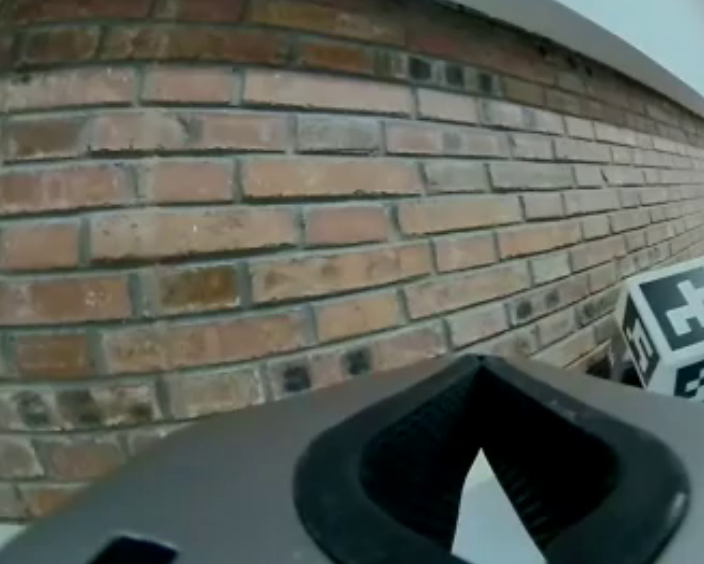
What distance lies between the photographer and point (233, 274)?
1.287ft

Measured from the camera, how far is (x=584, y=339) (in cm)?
56.2

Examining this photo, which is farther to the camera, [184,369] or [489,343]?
[489,343]

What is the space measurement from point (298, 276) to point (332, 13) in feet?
1.215

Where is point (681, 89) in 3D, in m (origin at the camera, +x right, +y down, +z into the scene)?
(0.963, -0.557, 0.521)

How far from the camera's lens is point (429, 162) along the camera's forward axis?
0.445 meters

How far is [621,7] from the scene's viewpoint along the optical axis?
0.370 m

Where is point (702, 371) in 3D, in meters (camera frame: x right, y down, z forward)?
(0.189, 0.067, 0.118)

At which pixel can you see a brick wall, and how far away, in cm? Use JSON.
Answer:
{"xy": [252, 218], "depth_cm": 39.2}

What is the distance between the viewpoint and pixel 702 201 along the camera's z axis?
2.545 ft

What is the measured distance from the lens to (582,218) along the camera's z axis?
0.545 meters

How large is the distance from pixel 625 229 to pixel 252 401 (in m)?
0.830

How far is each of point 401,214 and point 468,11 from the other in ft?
1.359

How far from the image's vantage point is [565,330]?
1.783ft

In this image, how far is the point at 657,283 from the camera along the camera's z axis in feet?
0.482

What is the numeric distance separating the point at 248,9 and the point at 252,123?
166 millimetres

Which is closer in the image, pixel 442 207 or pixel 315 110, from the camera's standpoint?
pixel 315 110
